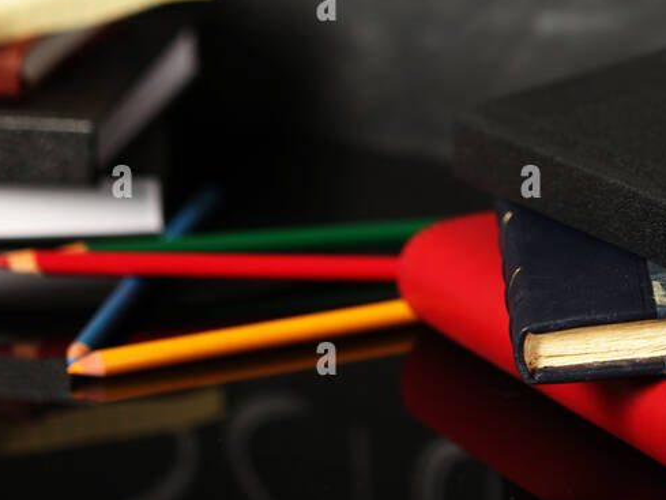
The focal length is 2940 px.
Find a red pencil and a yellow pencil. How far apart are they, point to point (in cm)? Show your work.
Red pencil: at (200, 264), depth ≈ 83.1 cm
Yellow pencil: at (244, 338), depth ≈ 81.4 cm
Difference in the image plane ≈ 2.3 cm
Depth difference = 83.1 - 81.4 = 1.7 cm
Total distance = √(difference in the image plane² + depth difference²) = √(2.3² + 1.7²) = 2.9 cm
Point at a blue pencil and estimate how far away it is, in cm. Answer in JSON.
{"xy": [135, 284], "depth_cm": 84.4}
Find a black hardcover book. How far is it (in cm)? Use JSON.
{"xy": [627, 309], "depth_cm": 72.8}
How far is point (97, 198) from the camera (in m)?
0.883
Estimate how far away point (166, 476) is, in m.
0.753
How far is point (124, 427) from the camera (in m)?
0.778
